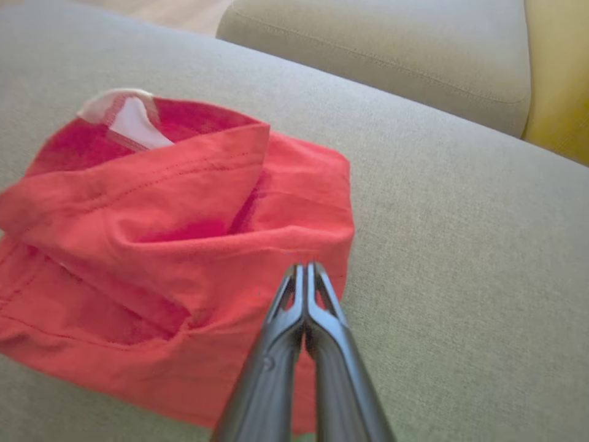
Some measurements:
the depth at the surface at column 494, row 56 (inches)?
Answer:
Maybe 19.3 inches.
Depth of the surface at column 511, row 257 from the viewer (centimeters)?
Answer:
Maybe 21.7 centimeters.
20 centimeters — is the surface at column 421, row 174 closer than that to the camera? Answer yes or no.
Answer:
no
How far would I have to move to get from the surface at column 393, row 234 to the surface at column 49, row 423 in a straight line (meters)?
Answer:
0.226 meters or so.
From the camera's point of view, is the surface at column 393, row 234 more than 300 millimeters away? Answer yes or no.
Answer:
no
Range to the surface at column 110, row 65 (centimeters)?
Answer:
About 33.2 centimeters from the camera.
